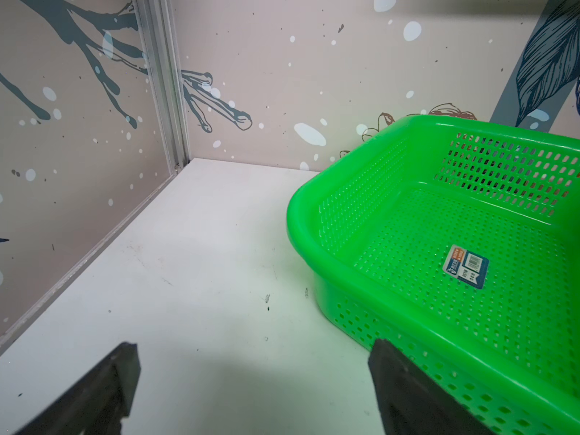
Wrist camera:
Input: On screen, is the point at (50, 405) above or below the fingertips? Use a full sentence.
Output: In the picture, the point at (50, 405) is below the fingertips.
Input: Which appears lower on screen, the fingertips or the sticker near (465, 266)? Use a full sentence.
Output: The fingertips are lower in the photo.
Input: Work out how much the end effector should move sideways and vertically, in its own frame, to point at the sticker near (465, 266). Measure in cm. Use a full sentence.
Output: The sideways and vertical offset from the gripper's axis to the sticker near (465, 266) is 22.7 centimetres right and 7.9 centimetres down.
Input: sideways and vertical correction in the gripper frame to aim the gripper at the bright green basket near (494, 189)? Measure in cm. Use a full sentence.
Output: The in-plane displacement from the gripper axis to the bright green basket near (494, 189) amounts to 33.1 centimetres right and 3.7 centimetres down.
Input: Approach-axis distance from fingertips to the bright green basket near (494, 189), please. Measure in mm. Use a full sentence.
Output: The forward distance from the fingertips along the gripper's axis to the bright green basket near (494, 189) is 250 millimetres.
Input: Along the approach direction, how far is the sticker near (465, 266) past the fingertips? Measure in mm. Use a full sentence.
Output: The fingertips would come level with the sticker near (465, 266) after a forward move of 147 millimetres.
